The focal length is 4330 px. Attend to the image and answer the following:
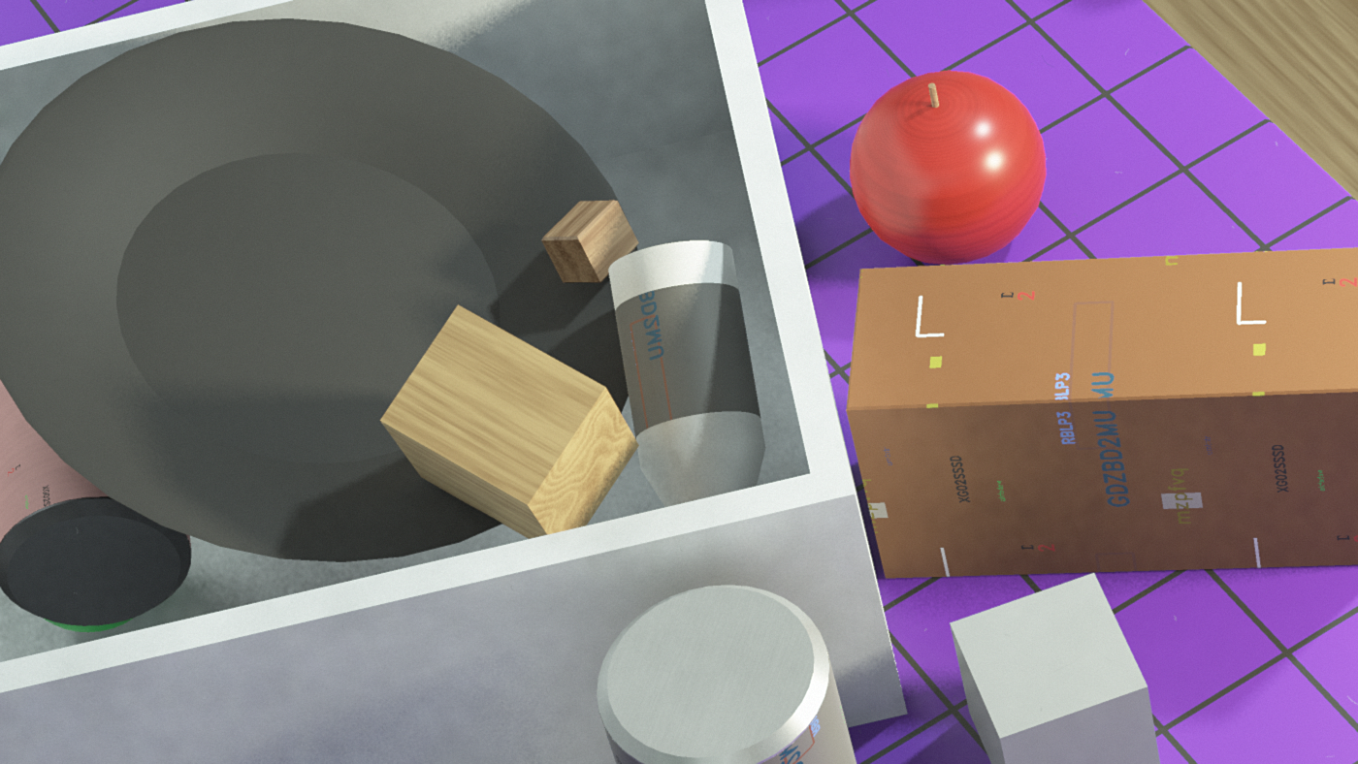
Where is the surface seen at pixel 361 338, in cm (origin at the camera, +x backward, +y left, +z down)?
(-149.6, 11.0, -1.5)

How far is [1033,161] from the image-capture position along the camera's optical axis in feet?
5.126

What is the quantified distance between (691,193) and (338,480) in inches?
9.51

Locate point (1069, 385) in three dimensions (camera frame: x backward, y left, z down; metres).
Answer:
(-1.425, -0.129, 0.001)

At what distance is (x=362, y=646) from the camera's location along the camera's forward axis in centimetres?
139.7

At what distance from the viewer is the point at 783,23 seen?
1693 millimetres

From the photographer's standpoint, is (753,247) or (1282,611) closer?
(1282,611)

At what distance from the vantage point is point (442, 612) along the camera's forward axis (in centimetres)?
139.1

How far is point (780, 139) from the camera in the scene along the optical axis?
5.422 feet

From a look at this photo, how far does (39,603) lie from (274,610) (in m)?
0.113

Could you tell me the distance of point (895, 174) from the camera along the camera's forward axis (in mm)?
1553

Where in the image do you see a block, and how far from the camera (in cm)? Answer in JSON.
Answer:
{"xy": [589, 241], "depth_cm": 149.1}

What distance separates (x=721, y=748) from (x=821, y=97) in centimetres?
39.9

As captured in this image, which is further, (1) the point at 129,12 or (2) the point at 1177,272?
(1) the point at 129,12

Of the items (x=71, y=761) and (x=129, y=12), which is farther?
(x=129, y=12)

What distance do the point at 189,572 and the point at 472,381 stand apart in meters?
0.204

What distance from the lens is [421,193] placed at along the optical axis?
1.537 meters

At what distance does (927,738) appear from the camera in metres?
1.459
